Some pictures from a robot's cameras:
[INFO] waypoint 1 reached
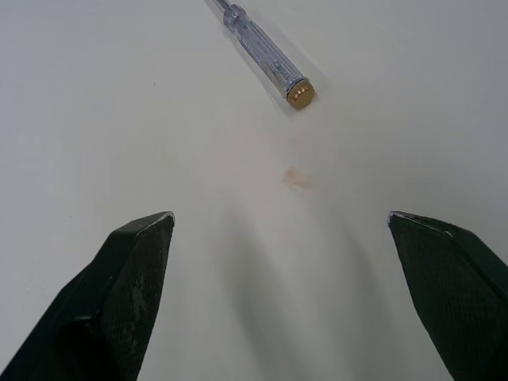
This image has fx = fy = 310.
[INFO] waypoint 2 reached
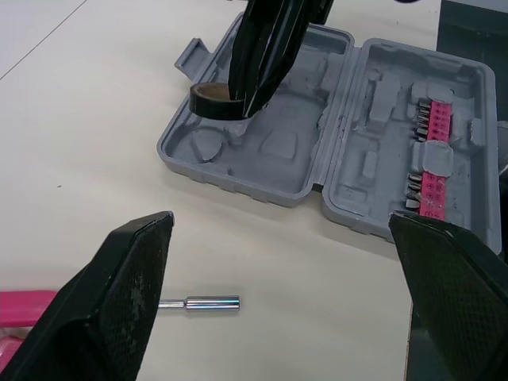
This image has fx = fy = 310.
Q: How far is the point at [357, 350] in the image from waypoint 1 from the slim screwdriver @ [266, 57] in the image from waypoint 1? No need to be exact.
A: That's roughly 5 inches.
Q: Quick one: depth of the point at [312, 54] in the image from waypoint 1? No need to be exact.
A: About 6 inches.
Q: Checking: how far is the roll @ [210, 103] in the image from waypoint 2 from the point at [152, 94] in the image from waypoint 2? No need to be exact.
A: Roughly 5 inches in a straight line.
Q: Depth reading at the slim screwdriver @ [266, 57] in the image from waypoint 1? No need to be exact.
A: About 6 inches from the camera.
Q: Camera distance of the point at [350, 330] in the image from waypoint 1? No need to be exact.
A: About 5 inches from the camera.
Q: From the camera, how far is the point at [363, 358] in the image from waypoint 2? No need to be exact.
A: Close to 7 inches.
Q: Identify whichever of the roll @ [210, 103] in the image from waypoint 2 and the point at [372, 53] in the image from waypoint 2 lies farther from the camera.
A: Probably the point at [372, 53] in the image from waypoint 2.
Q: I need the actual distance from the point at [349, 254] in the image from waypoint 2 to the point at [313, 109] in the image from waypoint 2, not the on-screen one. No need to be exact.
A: It's about 5 inches.
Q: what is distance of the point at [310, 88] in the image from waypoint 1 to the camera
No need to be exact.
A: Estimated at 6 inches.
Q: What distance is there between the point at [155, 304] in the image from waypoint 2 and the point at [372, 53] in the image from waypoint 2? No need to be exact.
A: About 12 inches.
